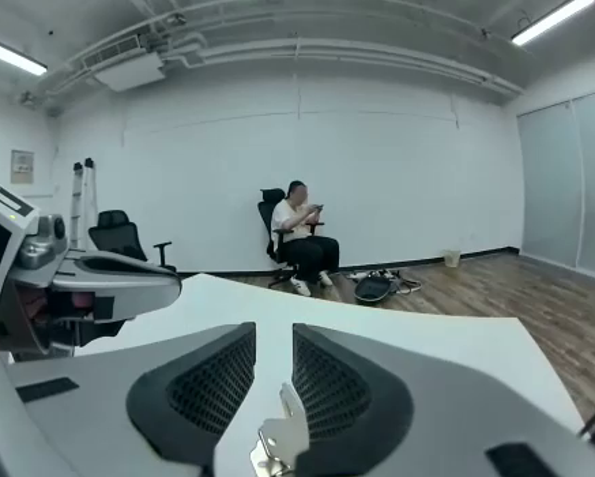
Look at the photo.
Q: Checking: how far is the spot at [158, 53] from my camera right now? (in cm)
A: Somewhere near 146.1 cm.
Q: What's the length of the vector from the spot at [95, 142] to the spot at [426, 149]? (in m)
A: The distance is about 4.873 m.
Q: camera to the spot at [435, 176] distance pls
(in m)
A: I'd say 2.580 m.
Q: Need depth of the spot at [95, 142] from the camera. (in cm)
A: Somewhere near 201.3 cm.
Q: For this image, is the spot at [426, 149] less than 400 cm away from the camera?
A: Yep.
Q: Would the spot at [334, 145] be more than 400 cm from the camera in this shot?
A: Nope.
